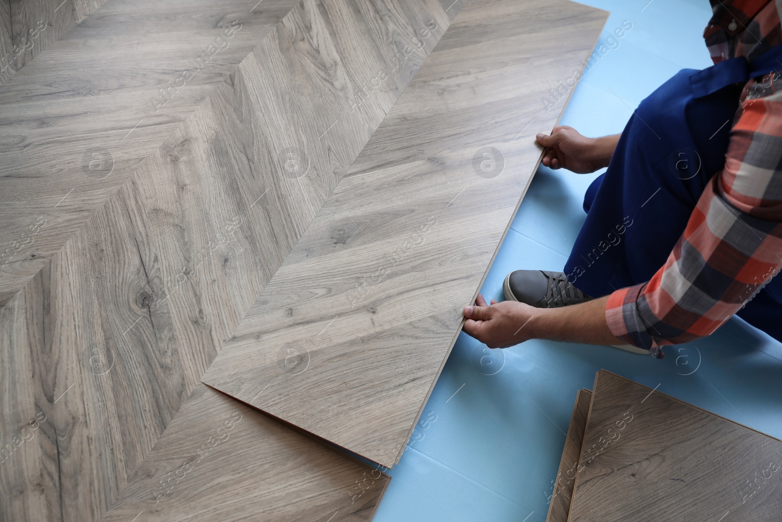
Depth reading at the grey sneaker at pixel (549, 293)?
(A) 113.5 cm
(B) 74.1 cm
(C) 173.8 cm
A
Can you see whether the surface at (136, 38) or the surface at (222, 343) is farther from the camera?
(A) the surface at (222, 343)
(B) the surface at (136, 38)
B
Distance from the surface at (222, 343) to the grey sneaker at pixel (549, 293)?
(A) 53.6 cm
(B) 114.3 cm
A
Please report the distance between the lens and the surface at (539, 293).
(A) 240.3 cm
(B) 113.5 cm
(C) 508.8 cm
B
